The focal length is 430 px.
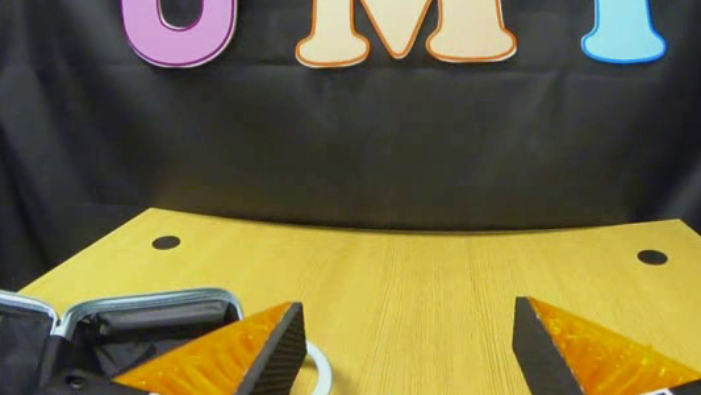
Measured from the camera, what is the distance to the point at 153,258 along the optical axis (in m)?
0.699

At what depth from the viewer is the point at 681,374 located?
0.078 m

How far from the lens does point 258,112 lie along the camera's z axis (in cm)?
72.5

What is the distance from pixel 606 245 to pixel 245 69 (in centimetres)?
73.8

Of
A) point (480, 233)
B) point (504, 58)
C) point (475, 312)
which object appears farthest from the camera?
point (480, 233)

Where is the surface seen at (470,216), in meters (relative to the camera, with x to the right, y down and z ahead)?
(0.217, 0.043, 0.759)

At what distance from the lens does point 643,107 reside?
63.4 centimetres

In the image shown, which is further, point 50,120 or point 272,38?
point 50,120

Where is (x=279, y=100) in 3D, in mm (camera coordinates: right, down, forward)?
(-125, -184, 708)

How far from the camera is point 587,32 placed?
0.600m

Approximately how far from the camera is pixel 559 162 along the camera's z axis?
0.693 m

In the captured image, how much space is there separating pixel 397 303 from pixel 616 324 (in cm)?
31.0

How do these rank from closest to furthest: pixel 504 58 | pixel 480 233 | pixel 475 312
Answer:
1. pixel 475 312
2. pixel 504 58
3. pixel 480 233

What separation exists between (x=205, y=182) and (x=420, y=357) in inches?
22.28

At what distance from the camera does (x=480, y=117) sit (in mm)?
676

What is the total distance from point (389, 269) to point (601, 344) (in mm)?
579

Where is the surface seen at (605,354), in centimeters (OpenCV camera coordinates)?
(6.9, 5.5, 9.9)

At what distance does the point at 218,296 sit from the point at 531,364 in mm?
433

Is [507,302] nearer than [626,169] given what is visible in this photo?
Yes

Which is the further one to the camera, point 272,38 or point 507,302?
point 272,38

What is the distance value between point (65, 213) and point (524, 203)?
1070 mm

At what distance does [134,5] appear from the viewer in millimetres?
673

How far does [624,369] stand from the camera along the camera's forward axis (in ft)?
0.292
